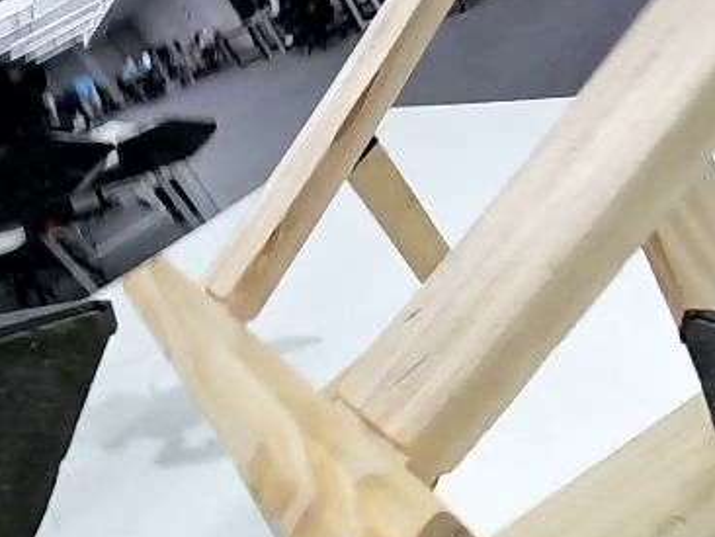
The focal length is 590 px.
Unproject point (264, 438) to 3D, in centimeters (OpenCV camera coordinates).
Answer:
(-1.6, 3.0, 10.6)

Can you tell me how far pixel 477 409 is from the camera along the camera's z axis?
0.318ft

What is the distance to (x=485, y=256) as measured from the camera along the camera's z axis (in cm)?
11.0

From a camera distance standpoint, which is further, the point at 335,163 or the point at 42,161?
the point at 42,161

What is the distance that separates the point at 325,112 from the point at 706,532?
7.49 inches

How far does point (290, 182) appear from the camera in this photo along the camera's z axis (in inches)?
8.70

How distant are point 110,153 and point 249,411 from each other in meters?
0.255

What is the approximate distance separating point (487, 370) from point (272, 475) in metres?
0.039

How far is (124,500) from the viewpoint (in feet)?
1.211

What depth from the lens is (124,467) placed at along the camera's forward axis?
0.399 m

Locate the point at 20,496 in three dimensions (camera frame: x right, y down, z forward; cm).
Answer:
(-4.2, 2.9, 7.7)

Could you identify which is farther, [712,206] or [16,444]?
[712,206]

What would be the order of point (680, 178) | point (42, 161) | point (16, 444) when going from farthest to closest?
point (42, 161), point (680, 178), point (16, 444)

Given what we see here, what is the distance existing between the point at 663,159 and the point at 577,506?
0.134 meters

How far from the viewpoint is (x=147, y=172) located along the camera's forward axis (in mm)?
341

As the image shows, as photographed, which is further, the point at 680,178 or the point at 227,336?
the point at 227,336

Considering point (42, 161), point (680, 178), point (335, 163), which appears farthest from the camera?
point (42, 161)

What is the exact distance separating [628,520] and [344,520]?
0.136 m

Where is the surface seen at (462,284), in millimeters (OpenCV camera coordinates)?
(20, 3, 111)

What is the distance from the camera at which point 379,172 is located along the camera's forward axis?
0.234 meters

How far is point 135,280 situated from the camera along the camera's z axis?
8.09 inches

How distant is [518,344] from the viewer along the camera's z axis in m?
0.098

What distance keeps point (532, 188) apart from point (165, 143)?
26.7 cm
